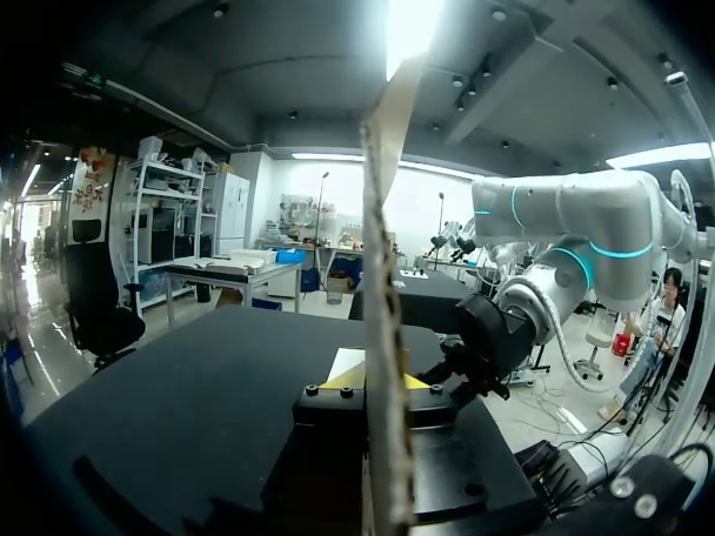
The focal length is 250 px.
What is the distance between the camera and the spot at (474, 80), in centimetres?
229.2 centimetres
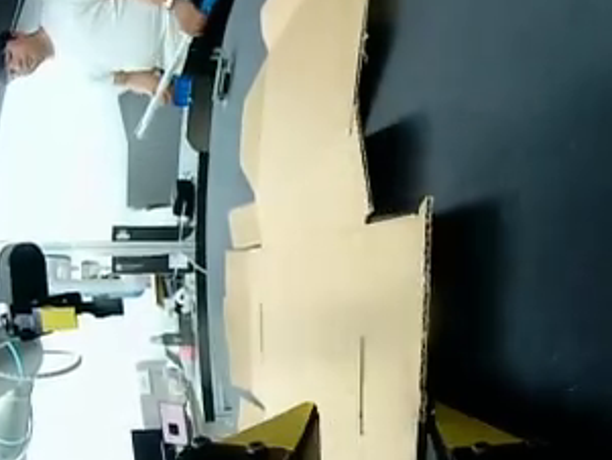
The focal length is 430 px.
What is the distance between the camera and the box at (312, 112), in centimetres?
23.3 centimetres
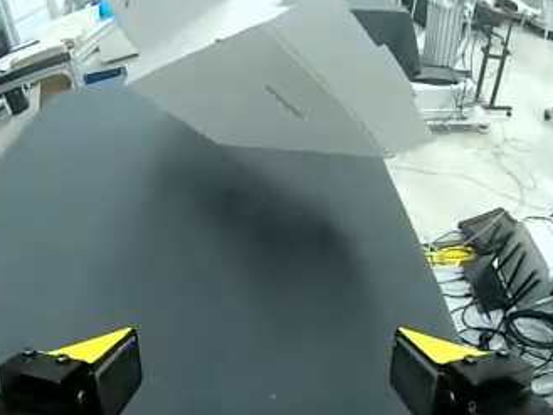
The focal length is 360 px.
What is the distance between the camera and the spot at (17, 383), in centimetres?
6.0 centimetres
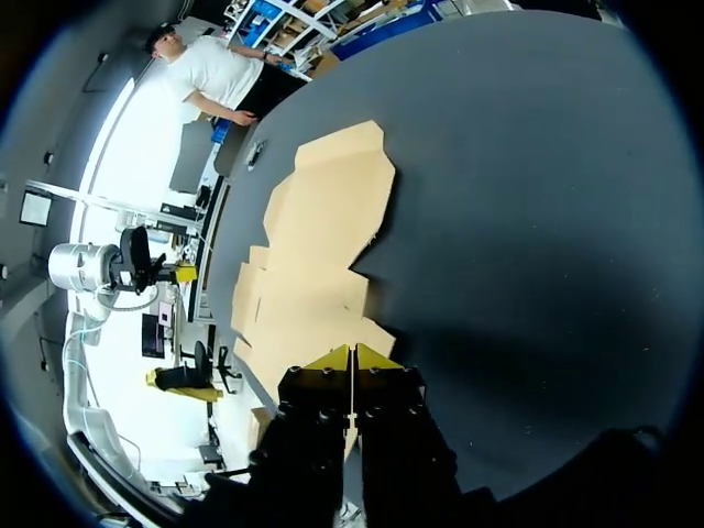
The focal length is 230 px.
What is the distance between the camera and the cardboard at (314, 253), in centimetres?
27.6 centimetres
